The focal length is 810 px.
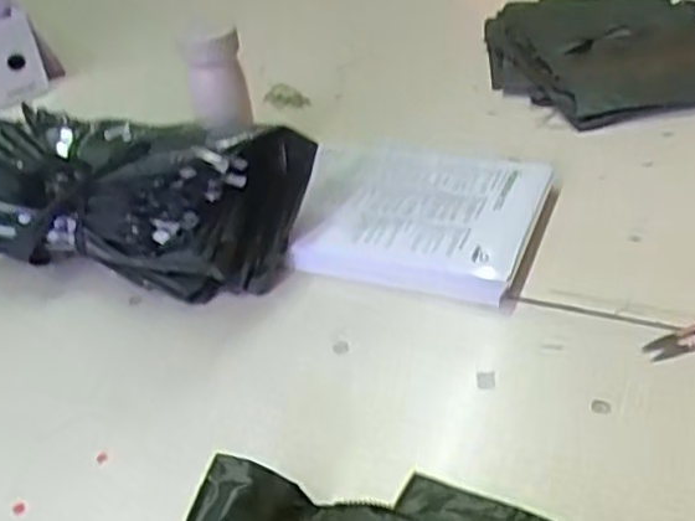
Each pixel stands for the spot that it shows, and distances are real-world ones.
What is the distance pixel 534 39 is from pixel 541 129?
0.203 meters

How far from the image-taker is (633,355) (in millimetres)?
653

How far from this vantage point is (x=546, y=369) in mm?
650

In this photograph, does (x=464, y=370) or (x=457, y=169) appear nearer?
(x=464, y=370)

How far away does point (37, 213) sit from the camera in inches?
31.06

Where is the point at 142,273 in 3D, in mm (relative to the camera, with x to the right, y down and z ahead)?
(-193, 12, 767)

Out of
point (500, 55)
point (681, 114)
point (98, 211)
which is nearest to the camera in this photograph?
point (98, 211)

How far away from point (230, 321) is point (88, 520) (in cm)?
21.9

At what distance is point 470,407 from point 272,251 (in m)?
0.264

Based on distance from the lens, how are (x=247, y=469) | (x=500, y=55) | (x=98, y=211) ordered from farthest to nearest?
(x=500, y=55) → (x=98, y=211) → (x=247, y=469)

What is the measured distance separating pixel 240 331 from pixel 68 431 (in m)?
0.165

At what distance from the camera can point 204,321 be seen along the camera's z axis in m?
0.752

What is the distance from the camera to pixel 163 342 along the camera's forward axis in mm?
741

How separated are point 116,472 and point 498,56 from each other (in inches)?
30.67

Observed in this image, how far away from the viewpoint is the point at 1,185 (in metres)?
0.843

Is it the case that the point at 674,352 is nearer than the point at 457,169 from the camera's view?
Yes

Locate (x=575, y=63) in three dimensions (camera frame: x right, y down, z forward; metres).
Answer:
(0.322, -0.278, 1.133)

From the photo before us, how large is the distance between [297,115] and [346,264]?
43.2 centimetres

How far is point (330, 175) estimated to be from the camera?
95.7cm

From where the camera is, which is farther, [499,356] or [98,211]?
[98,211]

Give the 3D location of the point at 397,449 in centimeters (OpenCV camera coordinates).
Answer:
(3.8, 14.3, 60.9)

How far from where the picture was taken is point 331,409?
64.9 centimetres

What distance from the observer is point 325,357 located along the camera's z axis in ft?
2.288
